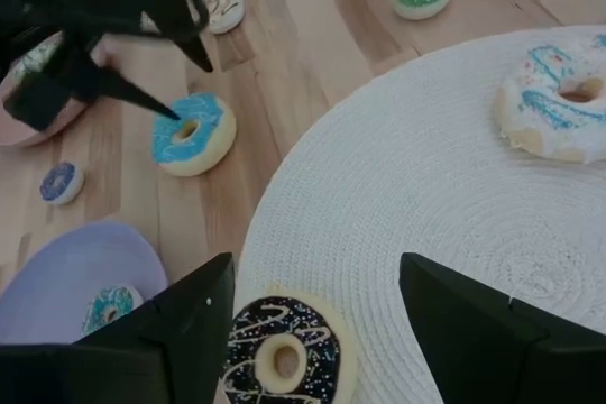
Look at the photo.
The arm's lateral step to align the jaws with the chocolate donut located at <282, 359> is 0.012 meters left.
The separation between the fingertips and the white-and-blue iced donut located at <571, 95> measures 0.217 meters.
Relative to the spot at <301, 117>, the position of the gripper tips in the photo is lower.
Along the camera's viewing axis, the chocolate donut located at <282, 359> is 0.213 meters out.
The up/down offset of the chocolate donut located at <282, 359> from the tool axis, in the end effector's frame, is 0.102 meters down.
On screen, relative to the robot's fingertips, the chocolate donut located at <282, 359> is lower.
